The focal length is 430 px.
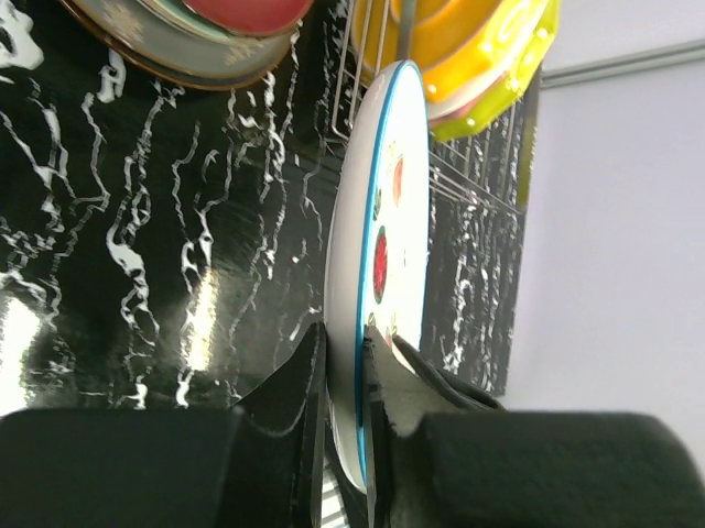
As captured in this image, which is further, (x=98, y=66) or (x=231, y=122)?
(x=231, y=122)

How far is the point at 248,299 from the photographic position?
38.0cm

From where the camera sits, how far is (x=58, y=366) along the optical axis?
0.890 feet

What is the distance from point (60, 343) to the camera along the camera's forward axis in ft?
0.889

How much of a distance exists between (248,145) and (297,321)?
17.3cm

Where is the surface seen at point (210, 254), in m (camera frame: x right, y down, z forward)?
(-0.116, -0.011, 0.348)

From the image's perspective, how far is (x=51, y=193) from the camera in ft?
0.856

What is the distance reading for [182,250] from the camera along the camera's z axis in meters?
0.329

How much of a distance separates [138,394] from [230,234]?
0.141 metres

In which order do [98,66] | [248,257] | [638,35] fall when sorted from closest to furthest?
[98,66]
[248,257]
[638,35]

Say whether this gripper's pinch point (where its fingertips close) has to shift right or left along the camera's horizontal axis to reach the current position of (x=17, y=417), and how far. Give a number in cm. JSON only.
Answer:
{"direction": "left", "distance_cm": 2.5}

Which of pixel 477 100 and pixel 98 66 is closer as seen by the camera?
pixel 98 66

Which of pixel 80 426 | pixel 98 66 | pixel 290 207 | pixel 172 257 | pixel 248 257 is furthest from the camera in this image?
pixel 290 207

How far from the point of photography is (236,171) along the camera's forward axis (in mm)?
360

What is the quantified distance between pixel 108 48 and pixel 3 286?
0.164 m

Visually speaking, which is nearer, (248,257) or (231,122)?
(231,122)

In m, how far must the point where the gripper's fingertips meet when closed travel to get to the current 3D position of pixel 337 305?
0.023

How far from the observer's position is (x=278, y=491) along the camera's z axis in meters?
0.063

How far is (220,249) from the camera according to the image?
13.97 inches

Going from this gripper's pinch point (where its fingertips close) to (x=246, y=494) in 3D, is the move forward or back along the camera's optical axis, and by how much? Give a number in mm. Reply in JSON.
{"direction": "back", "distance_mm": 97}

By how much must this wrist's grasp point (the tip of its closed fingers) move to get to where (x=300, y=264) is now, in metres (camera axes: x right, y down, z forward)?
(-0.051, -0.023, 0.275)

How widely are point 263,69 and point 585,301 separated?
755mm

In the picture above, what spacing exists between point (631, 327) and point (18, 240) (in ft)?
2.942

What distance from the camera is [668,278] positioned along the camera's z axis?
2.492 feet

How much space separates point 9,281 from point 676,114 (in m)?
1.000

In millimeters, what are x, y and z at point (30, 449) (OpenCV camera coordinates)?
(-24, 14, 32)

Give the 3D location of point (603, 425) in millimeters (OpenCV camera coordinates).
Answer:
(20, 12, 34)
